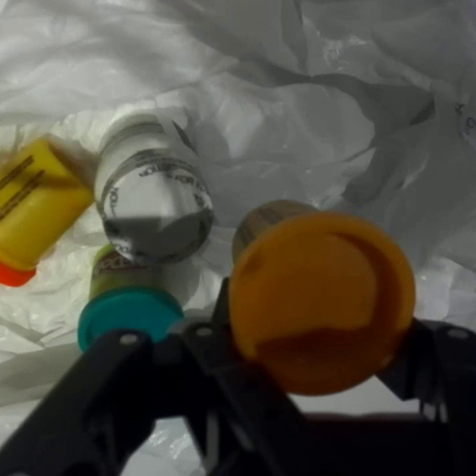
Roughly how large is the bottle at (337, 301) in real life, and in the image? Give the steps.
True size ≈ 5.0 cm
Endpoints: (229, 291), (413, 309)
Size in pixels = √((413 - 229)² + (309 - 291)²) = 185 px
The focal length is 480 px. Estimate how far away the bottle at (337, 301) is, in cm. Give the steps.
Distance = focal length · true size / size in pixels = 480 · 5.0 / 185 = 13.0 cm
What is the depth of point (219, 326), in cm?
12.9
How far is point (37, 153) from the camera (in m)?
0.211
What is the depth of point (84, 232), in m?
0.255
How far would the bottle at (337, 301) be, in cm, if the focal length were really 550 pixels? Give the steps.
Distance = focal length · true size / size in pixels = 550 · 5.0 / 185 = 14.9 cm
